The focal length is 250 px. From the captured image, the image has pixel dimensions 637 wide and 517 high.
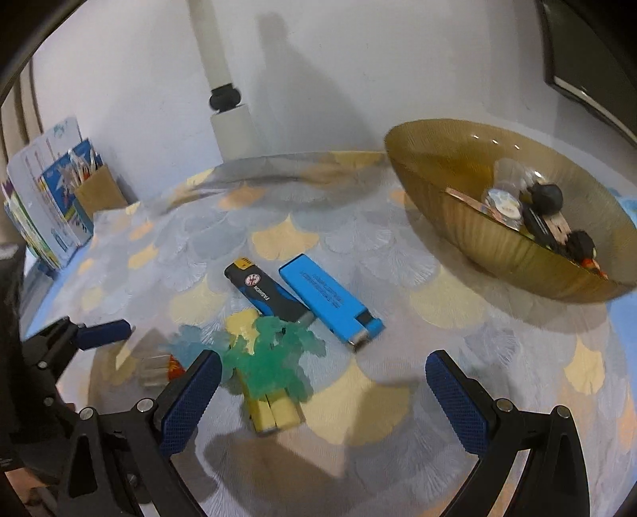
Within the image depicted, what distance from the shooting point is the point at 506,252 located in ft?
0.31

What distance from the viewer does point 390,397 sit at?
0.11m

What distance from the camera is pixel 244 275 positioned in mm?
177

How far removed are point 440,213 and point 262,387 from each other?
0.13m

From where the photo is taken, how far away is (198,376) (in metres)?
0.08

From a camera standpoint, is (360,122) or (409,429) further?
(360,122)

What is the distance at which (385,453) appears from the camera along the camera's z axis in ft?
0.31

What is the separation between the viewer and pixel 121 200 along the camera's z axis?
0.37 meters

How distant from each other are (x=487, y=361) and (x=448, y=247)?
0.10m

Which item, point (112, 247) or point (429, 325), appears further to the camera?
point (112, 247)

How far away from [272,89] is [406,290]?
299 millimetres

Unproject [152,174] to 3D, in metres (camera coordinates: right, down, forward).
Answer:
(-0.332, -0.208, 0.364)

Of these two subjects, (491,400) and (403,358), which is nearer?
(491,400)

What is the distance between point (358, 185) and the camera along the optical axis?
251 mm

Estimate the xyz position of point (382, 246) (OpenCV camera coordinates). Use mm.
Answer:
(48, -27, 190)

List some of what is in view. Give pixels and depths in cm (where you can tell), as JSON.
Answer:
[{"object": "amber glass bowl", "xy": [478, 239]}, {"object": "black lighter", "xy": [267, 292], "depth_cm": 16.3}, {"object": "yellow lighter", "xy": [275, 412], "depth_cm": 10.8}, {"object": "light blue lighter", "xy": [329, 304], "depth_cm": 14.7}]

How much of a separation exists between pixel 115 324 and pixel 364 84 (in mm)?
370

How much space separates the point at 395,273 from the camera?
17.0cm
